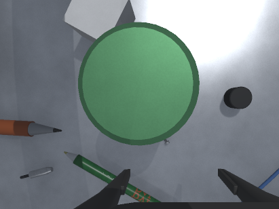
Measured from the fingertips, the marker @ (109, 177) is 111 mm away.
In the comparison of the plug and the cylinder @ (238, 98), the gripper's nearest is the cylinder.
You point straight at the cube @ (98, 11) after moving 64 mm left and 128 mm up.
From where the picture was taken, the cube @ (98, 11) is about 175 mm away.
